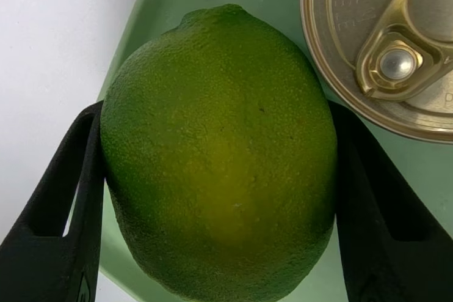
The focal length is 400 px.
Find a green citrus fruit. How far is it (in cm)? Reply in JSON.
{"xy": [218, 153], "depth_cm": 8.6}
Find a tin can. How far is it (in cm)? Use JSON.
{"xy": [444, 19], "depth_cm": 8.2}
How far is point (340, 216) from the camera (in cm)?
9.9
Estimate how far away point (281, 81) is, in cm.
9.2
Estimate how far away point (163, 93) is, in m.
0.09
